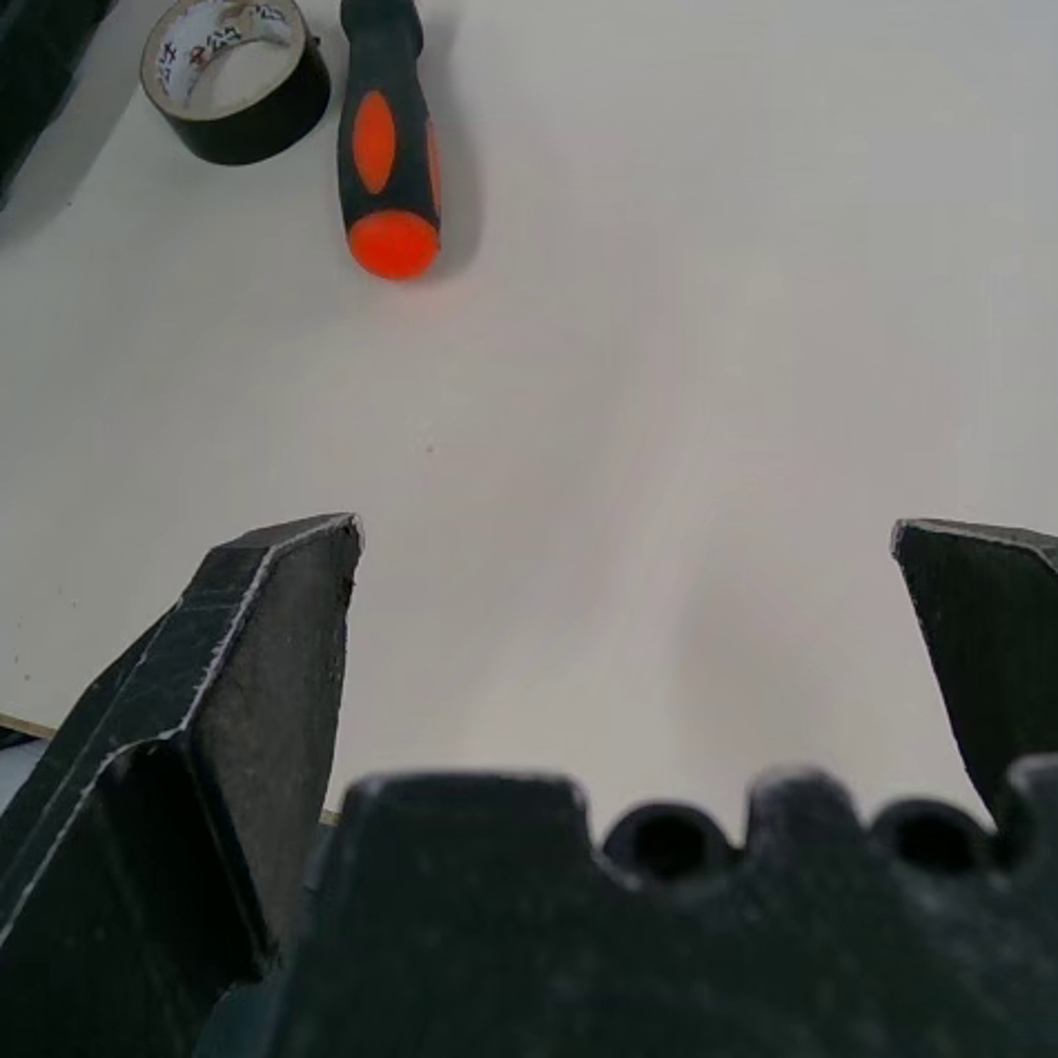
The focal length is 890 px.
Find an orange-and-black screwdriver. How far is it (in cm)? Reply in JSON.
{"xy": [388, 165], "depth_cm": 22.9}
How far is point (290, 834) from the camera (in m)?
0.074
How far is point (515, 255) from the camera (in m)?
0.230
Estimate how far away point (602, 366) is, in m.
0.216
